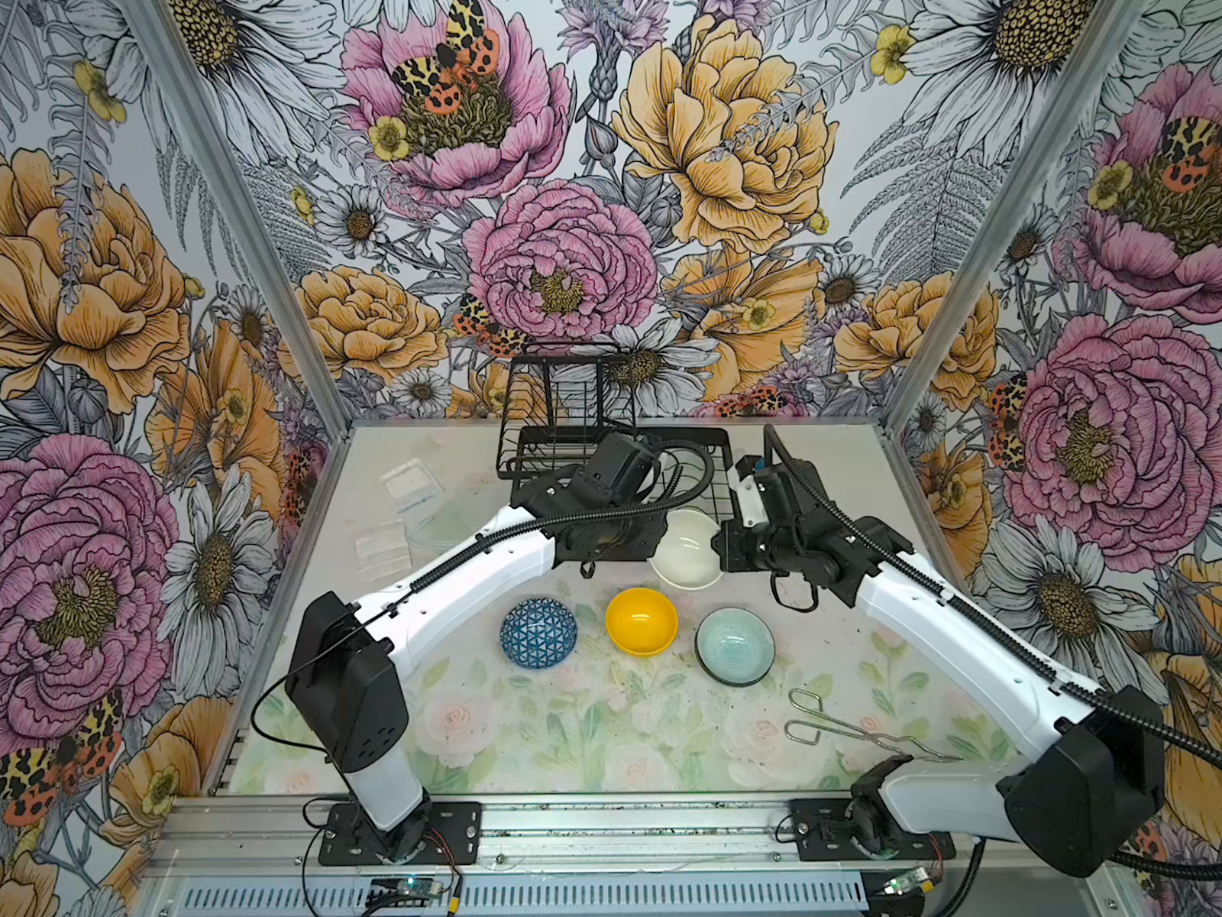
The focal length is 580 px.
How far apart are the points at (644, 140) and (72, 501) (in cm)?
85.9
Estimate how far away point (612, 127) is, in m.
0.846
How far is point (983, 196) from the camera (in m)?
0.921
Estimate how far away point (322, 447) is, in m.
1.221
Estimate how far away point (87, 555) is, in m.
0.647
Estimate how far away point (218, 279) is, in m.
0.876
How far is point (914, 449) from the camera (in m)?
1.213
